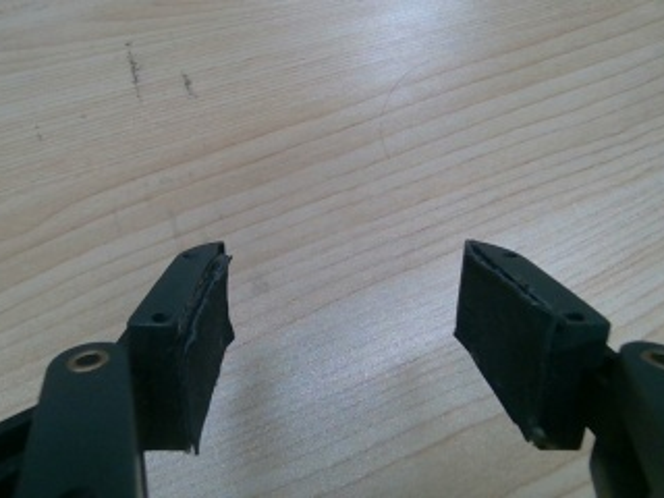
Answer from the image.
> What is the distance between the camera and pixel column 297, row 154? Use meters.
~0.172 meters
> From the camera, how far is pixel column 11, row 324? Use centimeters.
~13.6 centimeters
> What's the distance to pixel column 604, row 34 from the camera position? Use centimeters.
~21.0 centimeters
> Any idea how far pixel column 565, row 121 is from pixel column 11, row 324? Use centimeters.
~21.3 centimeters
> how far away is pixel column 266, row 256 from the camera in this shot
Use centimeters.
~15.1 centimeters
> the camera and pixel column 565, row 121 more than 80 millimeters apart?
yep
